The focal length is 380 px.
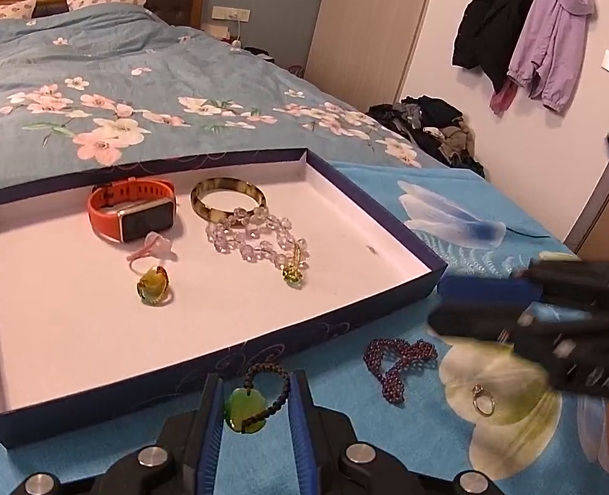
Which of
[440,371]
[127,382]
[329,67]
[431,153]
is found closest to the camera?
[127,382]

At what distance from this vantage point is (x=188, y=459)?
73mm

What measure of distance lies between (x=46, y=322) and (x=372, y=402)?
0.618 feet

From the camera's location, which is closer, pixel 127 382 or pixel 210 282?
pixel 127 382

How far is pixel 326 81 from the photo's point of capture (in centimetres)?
243.7

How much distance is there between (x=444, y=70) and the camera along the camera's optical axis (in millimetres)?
1698

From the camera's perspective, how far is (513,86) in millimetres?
1388

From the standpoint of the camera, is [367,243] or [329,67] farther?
[329,67]

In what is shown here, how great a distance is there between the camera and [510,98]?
4.689 feet

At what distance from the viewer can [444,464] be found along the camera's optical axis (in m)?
0.17

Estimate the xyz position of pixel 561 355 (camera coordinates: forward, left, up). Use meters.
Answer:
(0.119, -0.103, -0.038)

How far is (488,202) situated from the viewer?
1.633ft

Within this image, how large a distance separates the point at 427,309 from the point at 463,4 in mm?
1906

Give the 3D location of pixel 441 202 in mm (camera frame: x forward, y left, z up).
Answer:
(436, -167, 56)

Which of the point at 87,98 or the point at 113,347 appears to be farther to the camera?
the point at 87,98

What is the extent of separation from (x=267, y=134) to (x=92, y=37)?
120.1 cm

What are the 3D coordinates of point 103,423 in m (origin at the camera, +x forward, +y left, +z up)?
(0.139, 0.090, -0.079)

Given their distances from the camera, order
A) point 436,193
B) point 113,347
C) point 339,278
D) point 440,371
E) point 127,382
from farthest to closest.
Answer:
1. point 436,193
2. point 339,278
3. point 440,371
4. point 113,347
5. point 127,382

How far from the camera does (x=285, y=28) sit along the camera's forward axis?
231.6cm

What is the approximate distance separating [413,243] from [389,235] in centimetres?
2.4

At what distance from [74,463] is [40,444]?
1.9cm

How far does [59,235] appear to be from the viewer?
0.23 metres

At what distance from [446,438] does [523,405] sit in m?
0.08
